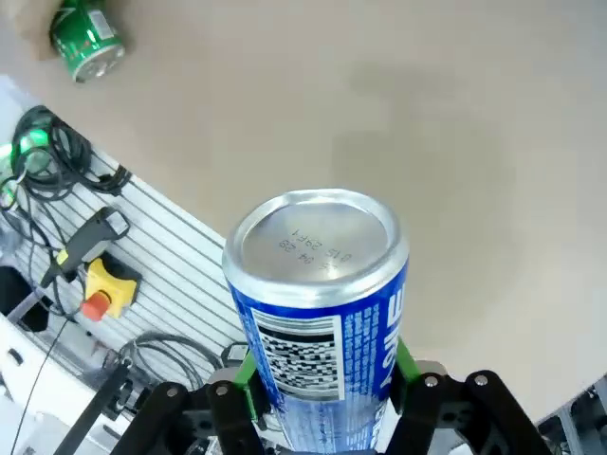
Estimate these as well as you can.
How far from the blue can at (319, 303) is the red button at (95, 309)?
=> approx. 44.8 cm
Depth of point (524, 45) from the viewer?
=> approx. 14.3 cm
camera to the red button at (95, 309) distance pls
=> approx. 41.2 cm
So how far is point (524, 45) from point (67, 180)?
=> approx. 47.9 cm
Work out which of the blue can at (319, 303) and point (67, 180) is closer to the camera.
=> the blue can at (319, 303)
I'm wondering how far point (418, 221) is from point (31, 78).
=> approx. 31.2 cm
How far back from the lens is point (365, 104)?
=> approx. 18.2 cm
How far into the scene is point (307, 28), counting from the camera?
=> approx. 16.4 cm
